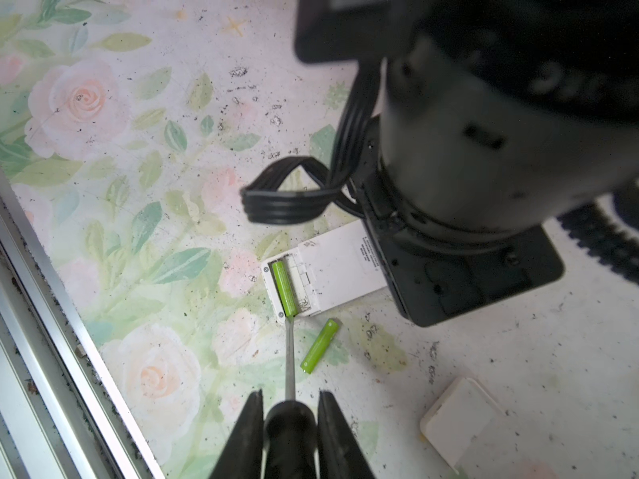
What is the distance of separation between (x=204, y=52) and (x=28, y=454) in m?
0.373

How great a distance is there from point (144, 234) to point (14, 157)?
6.18 inches

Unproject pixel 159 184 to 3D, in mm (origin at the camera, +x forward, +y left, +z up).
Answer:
(242, 152, 49)

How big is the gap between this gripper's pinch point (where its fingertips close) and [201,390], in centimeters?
14.7

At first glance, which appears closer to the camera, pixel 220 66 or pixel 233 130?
pixel 233 130

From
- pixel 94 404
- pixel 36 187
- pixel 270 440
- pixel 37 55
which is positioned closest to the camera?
pixel 270 440

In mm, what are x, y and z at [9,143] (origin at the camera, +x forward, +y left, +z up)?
(238, 306, 90)

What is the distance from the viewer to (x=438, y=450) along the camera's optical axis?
0.205 metres

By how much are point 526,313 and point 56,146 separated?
18.00 inches

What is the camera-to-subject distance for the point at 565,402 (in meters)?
0.229

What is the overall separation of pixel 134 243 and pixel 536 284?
0.277 meters

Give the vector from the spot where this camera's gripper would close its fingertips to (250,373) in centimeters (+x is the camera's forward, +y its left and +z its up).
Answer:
(11.5, 4.4, -4.6)

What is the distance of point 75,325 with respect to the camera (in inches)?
7.98

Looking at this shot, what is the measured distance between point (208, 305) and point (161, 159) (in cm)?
14.3

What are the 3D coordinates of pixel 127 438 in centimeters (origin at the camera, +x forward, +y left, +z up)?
(18.7, 15.0, -14.6)

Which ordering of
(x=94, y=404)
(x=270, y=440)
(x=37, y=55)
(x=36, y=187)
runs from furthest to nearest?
(x=37, y=55) > (x=36, y=187) > (x=94, y=404) > (x=270, y=440)

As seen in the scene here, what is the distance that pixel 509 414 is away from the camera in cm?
22.1

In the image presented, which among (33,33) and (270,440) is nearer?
(270,440)

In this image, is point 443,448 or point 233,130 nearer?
point 443,448

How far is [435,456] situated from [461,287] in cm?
15.4

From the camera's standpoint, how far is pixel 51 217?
0.729ft

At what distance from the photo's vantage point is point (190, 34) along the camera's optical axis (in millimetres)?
294

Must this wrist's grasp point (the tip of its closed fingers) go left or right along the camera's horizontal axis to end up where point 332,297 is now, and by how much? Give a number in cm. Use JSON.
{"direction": "right", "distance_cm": 2.1}

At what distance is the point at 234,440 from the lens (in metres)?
0.063

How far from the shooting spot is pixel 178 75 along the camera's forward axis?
278 millimetres

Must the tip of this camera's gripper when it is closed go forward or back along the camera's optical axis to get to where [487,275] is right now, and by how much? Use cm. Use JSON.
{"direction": "forward", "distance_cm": 3.8}

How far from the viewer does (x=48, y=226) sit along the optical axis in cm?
22.0
